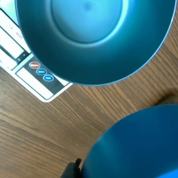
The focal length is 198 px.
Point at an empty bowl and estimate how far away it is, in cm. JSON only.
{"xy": [95, 31], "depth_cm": 26.9}
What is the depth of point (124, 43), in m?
0.264
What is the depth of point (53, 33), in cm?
24.8
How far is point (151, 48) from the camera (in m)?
0.236
